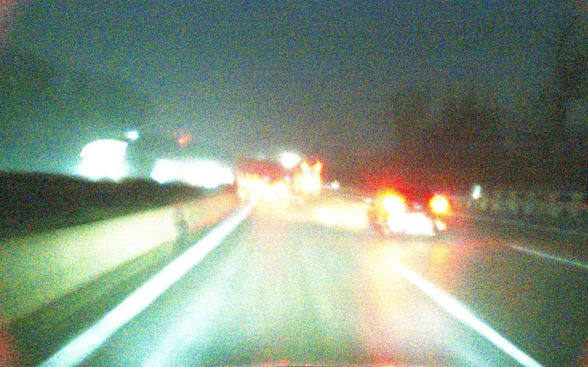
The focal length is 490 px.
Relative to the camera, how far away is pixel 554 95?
155ft

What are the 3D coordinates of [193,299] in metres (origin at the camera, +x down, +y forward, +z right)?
(1.45, 6.32, -1.34)

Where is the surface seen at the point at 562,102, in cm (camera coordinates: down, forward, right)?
(-710, 4697, 2503)

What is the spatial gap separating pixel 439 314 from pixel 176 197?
1155cm

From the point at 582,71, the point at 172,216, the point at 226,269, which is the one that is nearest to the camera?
the point at 226,269

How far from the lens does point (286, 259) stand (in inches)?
387

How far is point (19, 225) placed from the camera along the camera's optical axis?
6.33 m

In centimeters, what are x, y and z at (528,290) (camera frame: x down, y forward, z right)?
(149, 704, 327)

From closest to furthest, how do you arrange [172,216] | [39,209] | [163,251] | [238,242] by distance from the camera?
[39,209] → [163,251] → [238,242] → [172,216]

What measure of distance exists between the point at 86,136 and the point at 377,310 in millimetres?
74873

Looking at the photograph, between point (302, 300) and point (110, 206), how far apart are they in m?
5.29

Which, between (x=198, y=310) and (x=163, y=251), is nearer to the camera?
(x=198, y=310)

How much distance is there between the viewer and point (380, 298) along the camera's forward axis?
6511mm

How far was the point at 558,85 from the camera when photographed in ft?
155

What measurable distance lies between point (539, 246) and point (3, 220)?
35.7ft

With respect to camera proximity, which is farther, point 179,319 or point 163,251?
point 163,251

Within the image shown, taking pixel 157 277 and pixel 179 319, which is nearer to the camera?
pixel 179 319

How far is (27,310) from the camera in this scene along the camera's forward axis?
5664 mm

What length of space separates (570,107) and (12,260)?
50.8 meters

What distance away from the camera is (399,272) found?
837cm

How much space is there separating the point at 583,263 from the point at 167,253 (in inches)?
331

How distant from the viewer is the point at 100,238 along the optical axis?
831cm

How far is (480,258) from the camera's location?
400 inches
